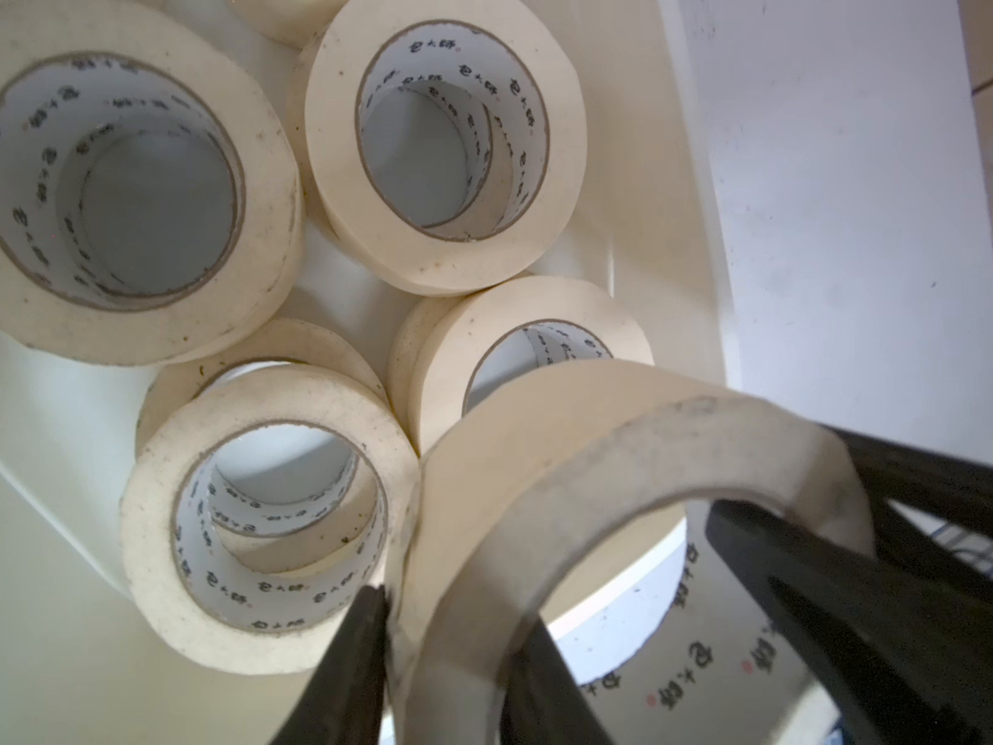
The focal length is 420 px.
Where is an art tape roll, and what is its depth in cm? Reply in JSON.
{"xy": [591, 443], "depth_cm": 6.8}
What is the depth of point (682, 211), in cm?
20.6
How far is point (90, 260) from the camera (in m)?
0.187
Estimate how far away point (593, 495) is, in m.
0.068
